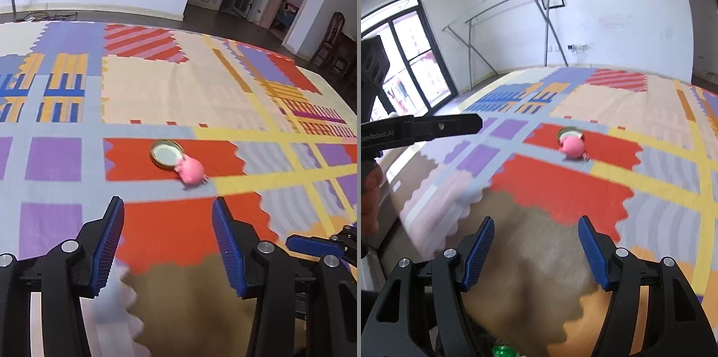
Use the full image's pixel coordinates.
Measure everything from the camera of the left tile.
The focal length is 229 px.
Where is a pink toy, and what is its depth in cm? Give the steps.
Location: (192, 172)
Opposite edges: (179, 160), (201, 182)
Apparent size = sqrt((201 - 179)^2 + (182 - 160)^2) = 31 px
Real size ≈ 3.5 cm
Distance = focal length * real size / apparent size = 229 * 3.5 / 31 = 25.9 cm
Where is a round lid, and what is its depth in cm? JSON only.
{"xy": [165, 152], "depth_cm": 27.5}
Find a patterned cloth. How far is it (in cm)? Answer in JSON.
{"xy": [178, 92], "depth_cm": 37.7}
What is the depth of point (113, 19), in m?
1.768
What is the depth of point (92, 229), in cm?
8.9
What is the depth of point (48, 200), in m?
0.196
